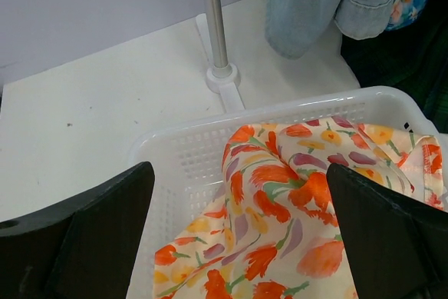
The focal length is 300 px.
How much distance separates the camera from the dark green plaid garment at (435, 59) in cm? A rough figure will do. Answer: It's 40 cm away.
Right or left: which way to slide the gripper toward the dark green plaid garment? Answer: Going by the photo, right.
